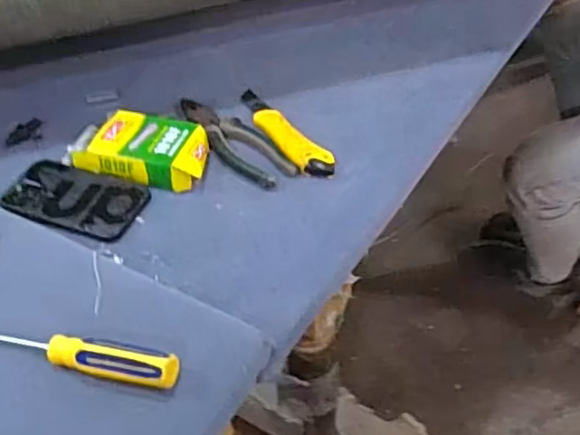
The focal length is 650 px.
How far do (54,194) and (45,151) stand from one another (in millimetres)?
90

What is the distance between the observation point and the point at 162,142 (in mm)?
725

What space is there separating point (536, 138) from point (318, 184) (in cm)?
51.3

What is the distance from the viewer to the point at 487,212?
1.651 metres

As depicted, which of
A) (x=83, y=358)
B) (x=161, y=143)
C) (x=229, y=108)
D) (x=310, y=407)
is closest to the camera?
(x=83, y=358)

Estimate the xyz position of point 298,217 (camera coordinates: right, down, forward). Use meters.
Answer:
(0.008, 0.001, 0.679)

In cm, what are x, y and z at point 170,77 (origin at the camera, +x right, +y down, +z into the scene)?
(-15.4, -18.0, 84.4)

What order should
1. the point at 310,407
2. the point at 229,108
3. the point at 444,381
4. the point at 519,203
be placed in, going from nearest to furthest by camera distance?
1. the point at 229,108
2. the point at 310,407
3. the point at 519,203
4. the point at 444,381

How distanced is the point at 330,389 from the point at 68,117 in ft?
1.655

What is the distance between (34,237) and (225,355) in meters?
0.262

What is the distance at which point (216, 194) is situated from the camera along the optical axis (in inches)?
27.74

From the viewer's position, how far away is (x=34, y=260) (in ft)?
2.097

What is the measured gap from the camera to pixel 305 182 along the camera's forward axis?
2.322 feet

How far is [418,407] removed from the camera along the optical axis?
1.286m

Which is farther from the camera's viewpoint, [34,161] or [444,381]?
[444,381]

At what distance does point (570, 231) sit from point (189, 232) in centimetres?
76.0

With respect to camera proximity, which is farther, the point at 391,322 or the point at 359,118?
the point at 391,322

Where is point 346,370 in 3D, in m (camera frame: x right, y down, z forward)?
(0.117, 0.321, 1.339)

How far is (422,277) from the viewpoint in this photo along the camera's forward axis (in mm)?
1391

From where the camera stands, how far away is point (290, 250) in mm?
650

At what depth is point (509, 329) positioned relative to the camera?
54.35 inches

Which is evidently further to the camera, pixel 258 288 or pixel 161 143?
pixel 161 143

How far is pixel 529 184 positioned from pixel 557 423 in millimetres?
530
